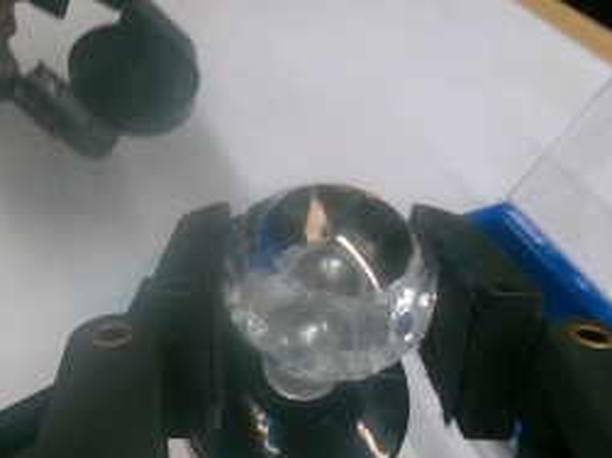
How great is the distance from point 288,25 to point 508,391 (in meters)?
0.390

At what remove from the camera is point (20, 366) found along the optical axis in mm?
201

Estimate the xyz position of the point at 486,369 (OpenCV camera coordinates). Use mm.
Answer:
(26, 21, 79)

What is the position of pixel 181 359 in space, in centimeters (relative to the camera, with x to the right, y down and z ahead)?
(-1.8, 1.9, 7.6)

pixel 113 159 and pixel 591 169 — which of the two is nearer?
pixel 113 159

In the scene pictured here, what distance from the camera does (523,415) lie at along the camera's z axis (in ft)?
0.249

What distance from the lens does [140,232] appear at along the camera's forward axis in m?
0.256

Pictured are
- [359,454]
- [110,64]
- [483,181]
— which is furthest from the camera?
[483,181]

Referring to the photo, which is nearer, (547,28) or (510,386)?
(510,386)

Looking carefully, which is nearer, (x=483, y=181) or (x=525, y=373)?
(x=525, y=373)

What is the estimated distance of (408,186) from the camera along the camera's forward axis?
307 mm

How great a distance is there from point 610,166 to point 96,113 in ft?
1.021

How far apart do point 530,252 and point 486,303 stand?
20.4 cm

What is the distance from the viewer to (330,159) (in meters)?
0.314

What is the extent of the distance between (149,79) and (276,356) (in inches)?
6.74

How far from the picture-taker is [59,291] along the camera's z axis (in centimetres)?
22.7

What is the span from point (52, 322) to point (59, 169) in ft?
0.321

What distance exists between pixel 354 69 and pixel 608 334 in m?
0.342

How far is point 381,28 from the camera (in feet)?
1.439

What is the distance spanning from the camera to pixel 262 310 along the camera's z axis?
0.083m

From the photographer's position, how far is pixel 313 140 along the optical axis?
1.065 feet

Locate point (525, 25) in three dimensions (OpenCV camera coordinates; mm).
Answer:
(192, -179, 476)

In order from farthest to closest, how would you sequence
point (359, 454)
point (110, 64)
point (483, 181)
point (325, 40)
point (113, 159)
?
1. point (325, 40)
2. point (483, 181)
3. point (113, 159)
4. point (110, 64)
5. point (359, 454)
